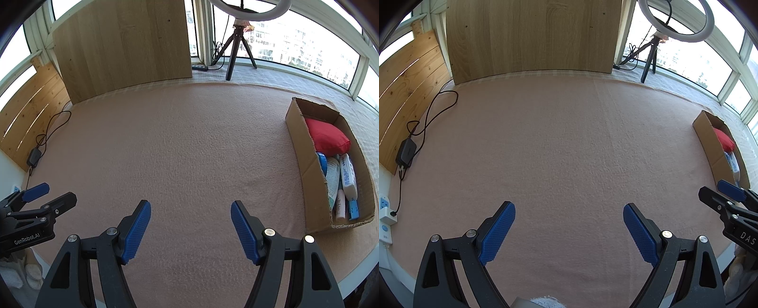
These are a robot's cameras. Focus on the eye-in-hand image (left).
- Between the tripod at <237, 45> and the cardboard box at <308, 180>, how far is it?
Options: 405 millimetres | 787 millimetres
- 405 millimetres
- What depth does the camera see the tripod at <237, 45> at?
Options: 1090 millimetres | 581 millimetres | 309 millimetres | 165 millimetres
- 309 millimetres
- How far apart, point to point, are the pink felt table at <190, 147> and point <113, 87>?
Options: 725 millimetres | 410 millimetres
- 410 millimetres
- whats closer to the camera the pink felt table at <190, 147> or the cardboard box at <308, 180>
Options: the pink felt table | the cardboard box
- the cardboard box
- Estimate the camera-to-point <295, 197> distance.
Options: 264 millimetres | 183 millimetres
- 183 millimetres
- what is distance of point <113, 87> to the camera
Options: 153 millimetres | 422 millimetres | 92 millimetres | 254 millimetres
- 422 millimetres
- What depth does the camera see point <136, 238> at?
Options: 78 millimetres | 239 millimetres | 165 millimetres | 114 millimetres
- 78 millimetres
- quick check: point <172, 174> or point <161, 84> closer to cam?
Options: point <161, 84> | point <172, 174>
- point <172, 174>
